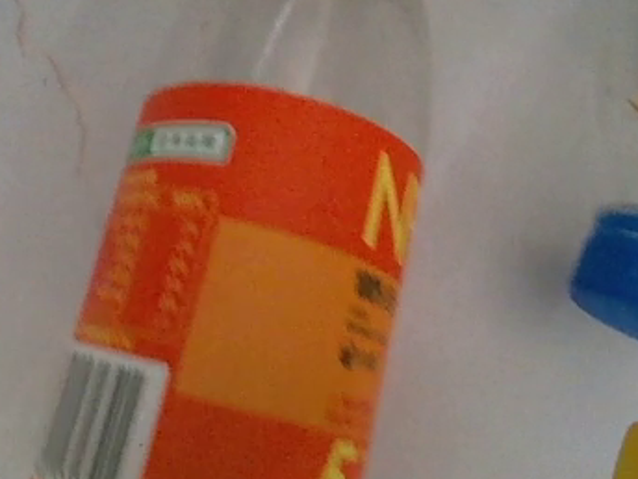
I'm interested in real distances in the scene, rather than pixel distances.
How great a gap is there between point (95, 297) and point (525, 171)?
11.0 cm

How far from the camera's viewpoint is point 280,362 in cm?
11.3

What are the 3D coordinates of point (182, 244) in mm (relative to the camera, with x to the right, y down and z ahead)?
(-22, 1, 116)

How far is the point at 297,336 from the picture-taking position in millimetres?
115

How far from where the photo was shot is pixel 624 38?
178 mm

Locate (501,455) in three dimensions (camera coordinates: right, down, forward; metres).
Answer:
(0.041, 0.049, 0.175)

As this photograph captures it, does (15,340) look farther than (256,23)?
Yes

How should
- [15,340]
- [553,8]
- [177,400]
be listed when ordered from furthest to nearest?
[553,8] > [15,340] > [177,400]

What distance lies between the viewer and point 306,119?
4.72 inches

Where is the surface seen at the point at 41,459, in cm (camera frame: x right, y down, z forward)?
(-4.5, 3.6, 11.7)

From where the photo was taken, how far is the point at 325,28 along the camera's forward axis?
0.451 feet

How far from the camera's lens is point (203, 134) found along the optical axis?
120mm

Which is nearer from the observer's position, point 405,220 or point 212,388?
point 212,388

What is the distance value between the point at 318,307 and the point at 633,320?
0.219 feet

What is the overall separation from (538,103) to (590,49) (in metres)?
0.02

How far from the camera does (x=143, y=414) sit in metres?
0.11

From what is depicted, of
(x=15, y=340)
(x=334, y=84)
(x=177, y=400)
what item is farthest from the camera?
(x=15, y=340)

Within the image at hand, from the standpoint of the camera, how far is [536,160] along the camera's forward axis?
0.601ft

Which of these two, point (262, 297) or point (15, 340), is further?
point (15, 340)

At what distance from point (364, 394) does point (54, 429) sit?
0.05 metres

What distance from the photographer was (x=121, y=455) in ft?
0.35

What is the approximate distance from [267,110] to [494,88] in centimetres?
8.4
